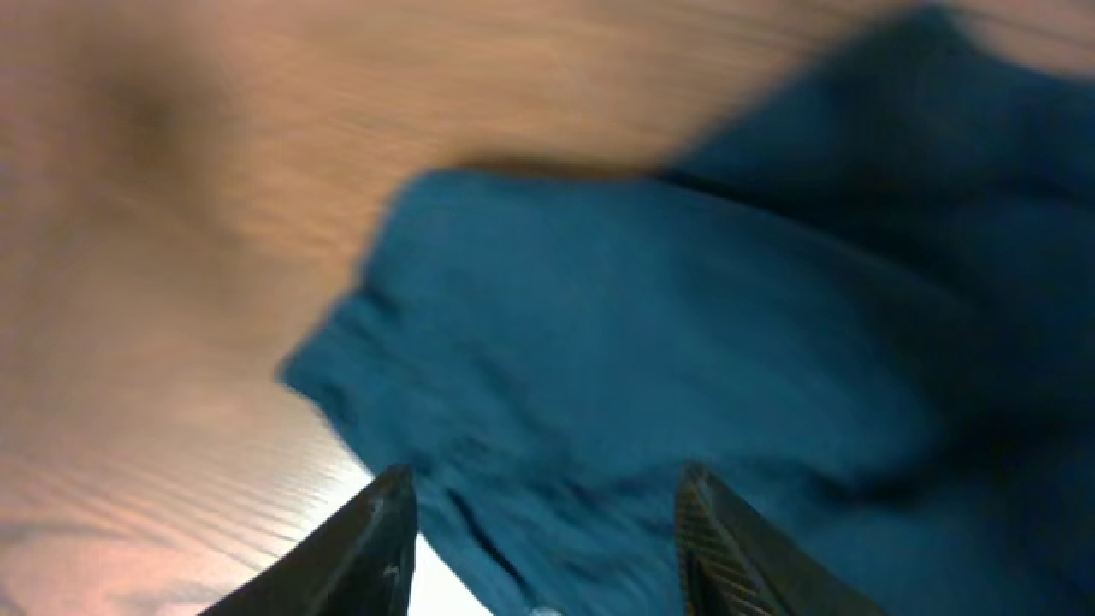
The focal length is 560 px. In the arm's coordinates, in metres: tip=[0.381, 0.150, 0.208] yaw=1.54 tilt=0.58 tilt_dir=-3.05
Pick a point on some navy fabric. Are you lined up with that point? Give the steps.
Navy fabric: pixel (789, 313)
Where the gripper would land: (573, 424)
Gap right in the picture ≈ 0.113 m
Gap up in the picture ≈ 0.059 m
Picture right, in the arm's axes = (cos(yaw), sin(yaw)) = (cos(1.54), sin(1.54)) = (0.031, 1.000)
Picture up, in the arm's axes = (-sin(yaw), cos(yaw)) = (-1.000, 0.031)
Move = gap right × picture right + gap up × picture up = 0.113 × (0.031, 1.000) + 0.059 × (-1.000, 0.031) = (-0.055, 0.115) m
Target = tip + move = (0.381, 0.150) + (-0.055, 0.115) = (0.326, 0.265) m
Distance to move = √((-0.055)² + 0.115²) = 0.127 m
Lined up (within 0.02 m)? 0.127 ≥ 0.02, so no
